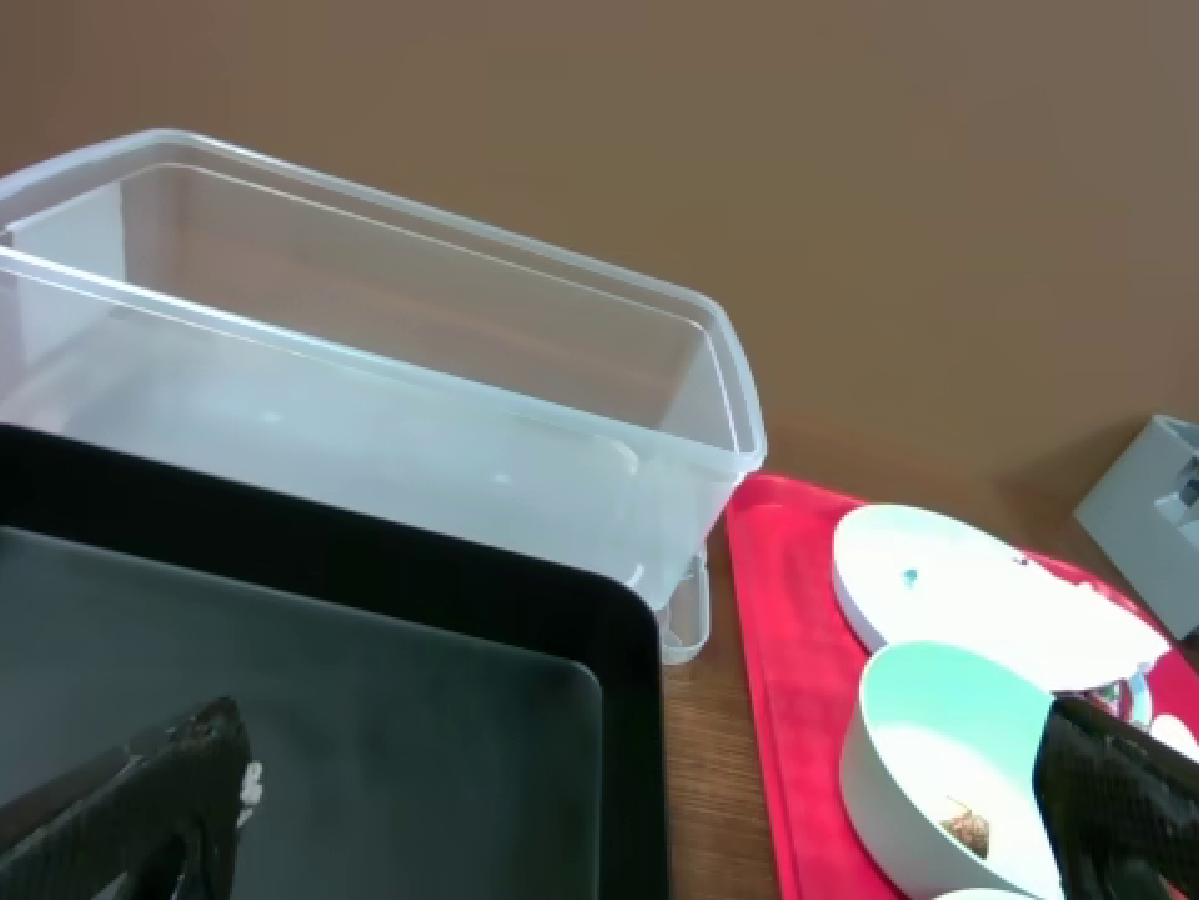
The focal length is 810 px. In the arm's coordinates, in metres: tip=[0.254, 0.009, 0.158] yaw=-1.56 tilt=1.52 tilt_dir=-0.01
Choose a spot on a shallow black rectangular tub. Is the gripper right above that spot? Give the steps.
Shallow black rectangular tub: pixel (226, 676)
Spot straight below the gripper: below the image
Gap right in the image ≈ -0.095 m
Gap up in the image ≈ 0.140 m
Image right, in the arm's axes = (cos(yaw), sin(yaw)) = (cos(-1.56), sin(-1.56)) = (0.011, -1.000)
Image up, in the arm's axes = (-sin(yaw), cos(yaw)) = (1.000, 0.011)
Move = gap right × image right + gap up × image up = -0.095 × (0.011, -1.000) + 0.140 × (1.000, 0.011) = (0.139, 0.097) m
New position = tip + move = (0.254, 0.009) + (0.139, 0.097) = (0.393, 0.106) m
Length of the move = √(0.139² + 0.097²) = 0.169 m
Lined up (within 0.02 m)? 0.169 ≥ 0.02, so no
